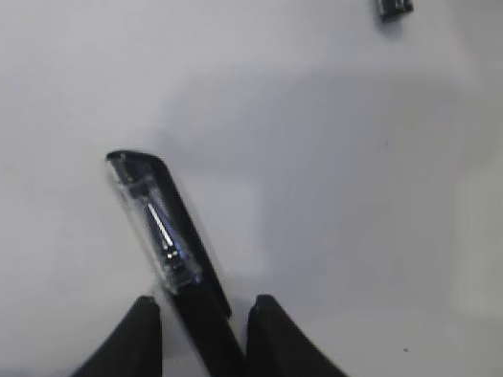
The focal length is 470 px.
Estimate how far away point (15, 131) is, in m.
0.12
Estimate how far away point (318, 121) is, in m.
0.13
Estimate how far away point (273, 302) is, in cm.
10.9
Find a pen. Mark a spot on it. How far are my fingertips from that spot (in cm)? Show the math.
Where the fingertips would meet: at (201, 309), depth ≈ 12.1 cm
Pen: at (161, 215), depth ≈ 11.9 cm
Ahead = object depth − fingertip depth = 11.9 − 12.1 = -0.2 cm
Right of the fingertips ≈ -1.0 cm
Down from the fingertips ≈ -2.4 cm
Total distance = √(ahead² + right² + down²) = √((-0.2)² + (-1.0)² + (-2.4)²) = 2.6 cm
